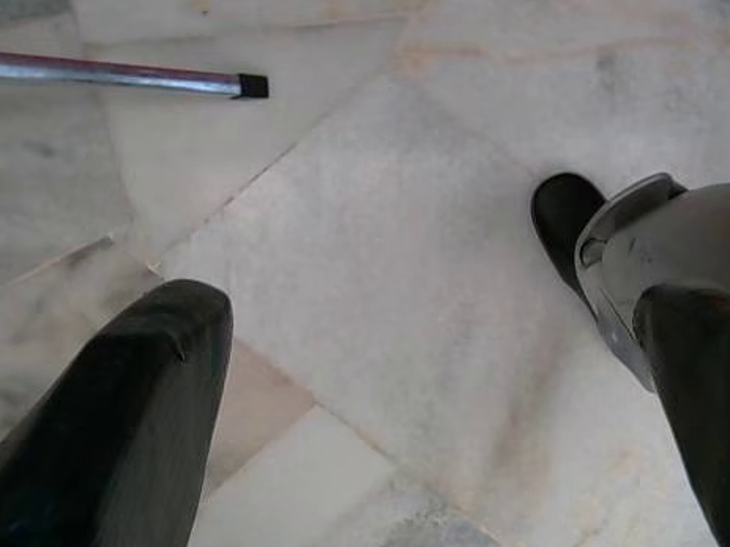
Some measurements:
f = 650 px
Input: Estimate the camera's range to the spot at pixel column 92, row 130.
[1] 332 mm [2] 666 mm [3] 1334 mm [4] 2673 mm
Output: [2] 666 mm
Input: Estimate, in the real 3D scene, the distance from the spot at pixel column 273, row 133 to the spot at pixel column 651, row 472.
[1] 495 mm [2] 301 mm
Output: [1] 495 mm
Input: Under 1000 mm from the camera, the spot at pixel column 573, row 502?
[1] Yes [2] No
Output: [1] Yes
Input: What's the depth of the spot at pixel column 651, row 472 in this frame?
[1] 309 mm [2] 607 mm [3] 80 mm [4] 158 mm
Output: [2] 607 mm
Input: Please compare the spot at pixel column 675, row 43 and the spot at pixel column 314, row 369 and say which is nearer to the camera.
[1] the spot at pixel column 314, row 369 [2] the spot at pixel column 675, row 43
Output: [2] the spot at pixel column 675, row 43
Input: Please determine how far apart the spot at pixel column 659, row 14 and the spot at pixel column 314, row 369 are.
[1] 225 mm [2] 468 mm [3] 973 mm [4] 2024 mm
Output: [2] 468 mm
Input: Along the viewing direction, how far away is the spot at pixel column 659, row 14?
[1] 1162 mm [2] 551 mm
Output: [2] 551 mm
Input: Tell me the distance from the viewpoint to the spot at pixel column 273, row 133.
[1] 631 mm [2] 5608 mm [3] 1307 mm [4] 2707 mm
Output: [1] 631 mm
